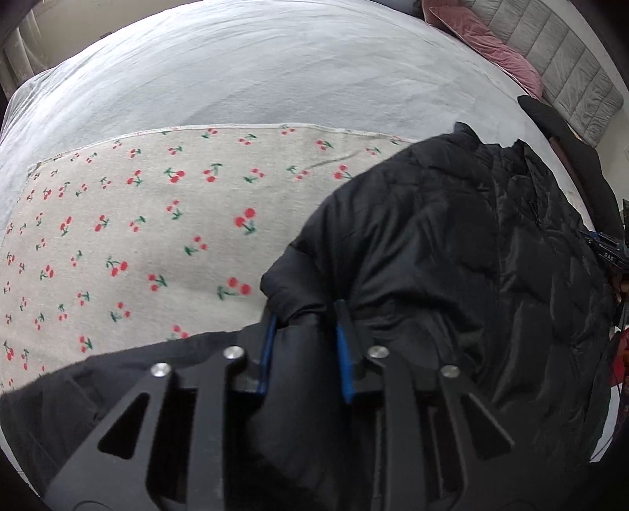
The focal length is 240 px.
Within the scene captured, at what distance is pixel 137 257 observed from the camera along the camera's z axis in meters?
0.132

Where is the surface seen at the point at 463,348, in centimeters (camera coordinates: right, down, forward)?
(9.6, 6.1, 11.5)

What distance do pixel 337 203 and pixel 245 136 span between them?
10.2 centimetres

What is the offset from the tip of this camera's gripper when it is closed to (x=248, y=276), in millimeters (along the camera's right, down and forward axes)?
(-33, -18, 9)

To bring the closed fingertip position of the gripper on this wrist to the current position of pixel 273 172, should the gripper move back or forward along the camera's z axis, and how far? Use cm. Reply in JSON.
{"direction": "forward", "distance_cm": 3.8}

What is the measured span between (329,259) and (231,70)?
0.256 metres

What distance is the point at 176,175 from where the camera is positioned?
157 mm

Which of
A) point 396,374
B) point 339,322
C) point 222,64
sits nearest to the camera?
point 396,374

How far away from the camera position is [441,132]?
22.0cm

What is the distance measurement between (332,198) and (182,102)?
19.1 centimetres

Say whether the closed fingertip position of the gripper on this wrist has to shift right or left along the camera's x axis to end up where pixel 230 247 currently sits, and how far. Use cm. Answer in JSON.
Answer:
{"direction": "left", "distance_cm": 4.6}

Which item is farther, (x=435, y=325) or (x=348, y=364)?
(x=435, y=325)

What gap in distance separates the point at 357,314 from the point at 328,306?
2.7 cm

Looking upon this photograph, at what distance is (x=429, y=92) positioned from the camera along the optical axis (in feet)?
0.830

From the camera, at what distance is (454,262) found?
130mm

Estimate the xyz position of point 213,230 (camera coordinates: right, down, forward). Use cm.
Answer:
(-5.9, -1.2, 14.6)

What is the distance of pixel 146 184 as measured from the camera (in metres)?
0.152

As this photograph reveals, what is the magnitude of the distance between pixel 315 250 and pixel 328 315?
39mm

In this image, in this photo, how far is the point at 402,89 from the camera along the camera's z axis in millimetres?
243

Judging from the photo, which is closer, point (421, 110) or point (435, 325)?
point (435, 325)

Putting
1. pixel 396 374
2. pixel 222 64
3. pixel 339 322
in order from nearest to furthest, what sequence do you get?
pixel 396 374 → pixel 339 322 → pixel 222 64

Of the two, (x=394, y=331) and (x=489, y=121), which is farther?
(x=489, y=121)

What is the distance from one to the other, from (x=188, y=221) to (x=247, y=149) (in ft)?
0.238

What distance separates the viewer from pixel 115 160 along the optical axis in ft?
0.516

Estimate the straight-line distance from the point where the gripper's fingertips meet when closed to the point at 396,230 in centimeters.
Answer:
6.9

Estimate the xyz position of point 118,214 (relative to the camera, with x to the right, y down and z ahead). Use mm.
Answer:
(-141, -26, 140)

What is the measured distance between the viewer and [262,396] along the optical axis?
62mm
